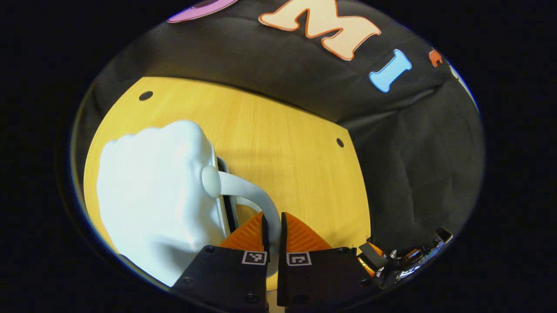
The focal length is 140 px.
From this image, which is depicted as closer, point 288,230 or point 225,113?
point 288,230

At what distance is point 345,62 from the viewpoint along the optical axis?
322 millimetres

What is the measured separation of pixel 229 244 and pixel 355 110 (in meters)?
0.73

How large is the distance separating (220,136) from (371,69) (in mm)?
600

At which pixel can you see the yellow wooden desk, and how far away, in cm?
(283,130), 45.9 cm

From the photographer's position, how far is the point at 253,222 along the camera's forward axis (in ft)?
0.38

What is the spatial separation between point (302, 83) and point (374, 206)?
83.9 cm

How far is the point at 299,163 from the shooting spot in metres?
0.43

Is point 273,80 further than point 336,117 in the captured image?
No

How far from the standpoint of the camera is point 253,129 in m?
0.40

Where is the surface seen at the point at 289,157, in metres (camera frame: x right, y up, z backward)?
(0.034, 0.006, -0.422)

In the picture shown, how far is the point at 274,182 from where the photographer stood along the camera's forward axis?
0.36 m

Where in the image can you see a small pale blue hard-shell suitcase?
[156, 195]

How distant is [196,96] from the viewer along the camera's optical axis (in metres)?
0.34

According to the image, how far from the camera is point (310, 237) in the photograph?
0.09 meters

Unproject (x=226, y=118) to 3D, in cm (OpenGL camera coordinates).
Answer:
(-15.0, 13.1, -36.4)

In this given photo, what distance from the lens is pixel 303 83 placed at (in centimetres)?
42.9

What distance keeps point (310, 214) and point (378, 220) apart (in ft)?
1.84

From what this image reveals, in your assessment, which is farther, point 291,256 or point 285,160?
point 285,160
